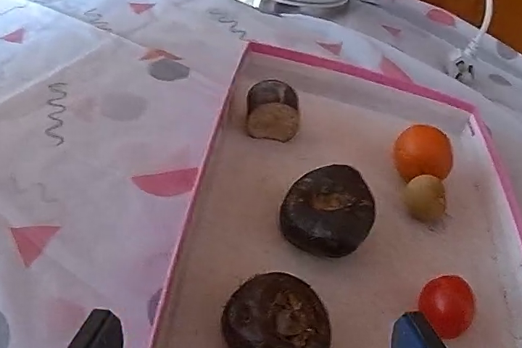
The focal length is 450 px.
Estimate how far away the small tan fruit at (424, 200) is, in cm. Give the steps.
Actual span: about 2.8 cm
Opposite edges: (424, 175), (424, 223)
Span in pixels = 223 - 175 = 48 px
Distance = focal length * actual span / span in pixels = 450 * 2.8 / 48 = 26.2 cm
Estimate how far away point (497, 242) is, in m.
0.251
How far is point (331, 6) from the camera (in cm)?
44.5
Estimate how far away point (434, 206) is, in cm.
24.3
